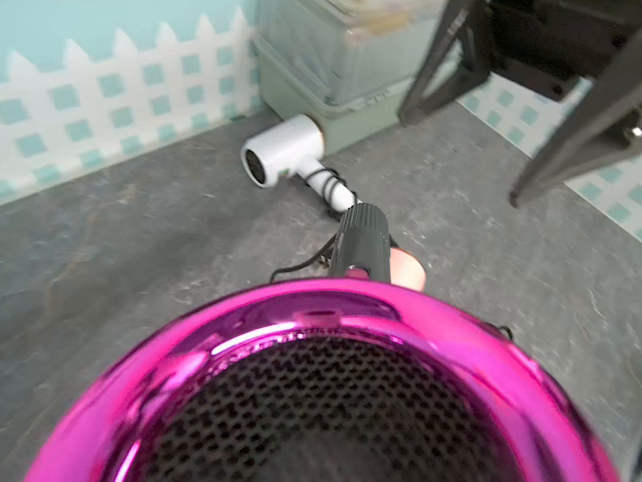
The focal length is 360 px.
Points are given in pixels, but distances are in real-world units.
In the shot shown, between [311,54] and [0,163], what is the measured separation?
44.1cm

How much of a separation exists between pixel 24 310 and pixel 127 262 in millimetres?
112

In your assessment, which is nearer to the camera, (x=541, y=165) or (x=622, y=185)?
(x=541, y=165)

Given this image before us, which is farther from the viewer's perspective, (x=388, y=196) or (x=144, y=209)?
(x=388, y=196)

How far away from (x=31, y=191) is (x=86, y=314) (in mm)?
225

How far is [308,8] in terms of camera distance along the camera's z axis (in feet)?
1.56

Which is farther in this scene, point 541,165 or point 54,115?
point 54,115

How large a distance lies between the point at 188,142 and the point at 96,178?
0.14 m

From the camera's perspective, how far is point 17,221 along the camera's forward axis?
46.2 centimetres

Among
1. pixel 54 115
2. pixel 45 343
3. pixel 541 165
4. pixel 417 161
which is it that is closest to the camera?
pixel 541 165

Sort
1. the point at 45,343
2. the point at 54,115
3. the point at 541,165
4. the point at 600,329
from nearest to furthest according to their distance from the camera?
the point at 541,165 → the point at 45,343 → the point at 54,115 → the point at 600,329

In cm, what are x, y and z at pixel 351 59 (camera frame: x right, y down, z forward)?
(4.3, -23.4, 48.6)

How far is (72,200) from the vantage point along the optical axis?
19.38 inches

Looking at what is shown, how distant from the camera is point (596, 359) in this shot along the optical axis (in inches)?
19.28

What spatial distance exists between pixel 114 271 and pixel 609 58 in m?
0.50

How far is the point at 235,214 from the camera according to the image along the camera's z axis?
523 mm

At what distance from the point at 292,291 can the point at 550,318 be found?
0.56m

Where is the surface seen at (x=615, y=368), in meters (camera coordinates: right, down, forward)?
(0.399, 0.161, 0.486)

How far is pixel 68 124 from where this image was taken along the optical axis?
19.70 inches

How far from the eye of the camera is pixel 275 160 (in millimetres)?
516

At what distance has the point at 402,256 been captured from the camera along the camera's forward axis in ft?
1.43

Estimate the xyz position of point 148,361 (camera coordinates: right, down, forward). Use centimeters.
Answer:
(-3.1, 2.0, 6.5)

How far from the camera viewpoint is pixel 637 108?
0.16 metres
